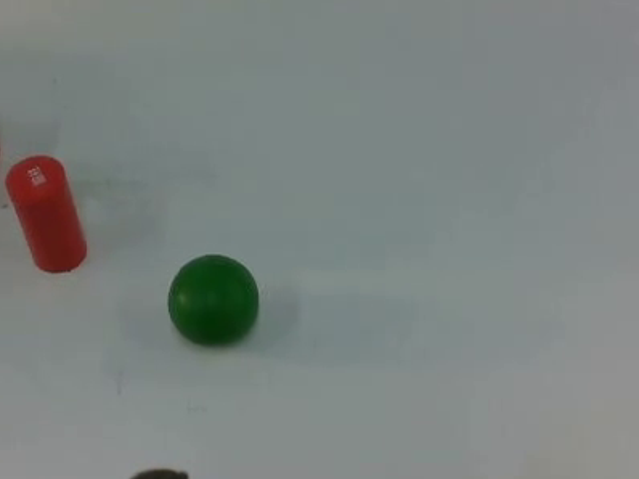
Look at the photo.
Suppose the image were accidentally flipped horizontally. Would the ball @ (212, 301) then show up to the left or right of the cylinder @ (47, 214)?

left

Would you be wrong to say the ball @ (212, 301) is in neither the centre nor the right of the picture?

no

